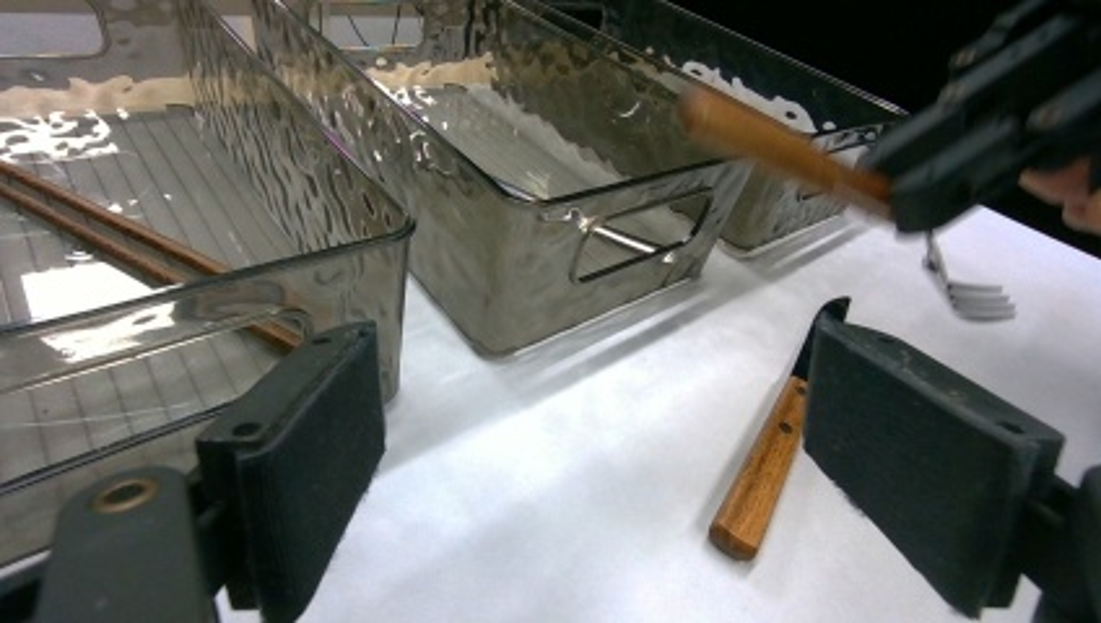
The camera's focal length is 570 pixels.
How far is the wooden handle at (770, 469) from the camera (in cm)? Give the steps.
Real span ≈ 1.4 cm
Edge pixels: (749, 459), (786, 478)
Span in the image = √((786 − 749)² + (478 − 459)²) = 42 px
Distance = focal length × real span / span in the image = 570 × 1.4 / 42 = 19.0 cm
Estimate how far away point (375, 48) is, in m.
0.382
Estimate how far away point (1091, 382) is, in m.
0.315
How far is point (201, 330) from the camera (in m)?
0.133
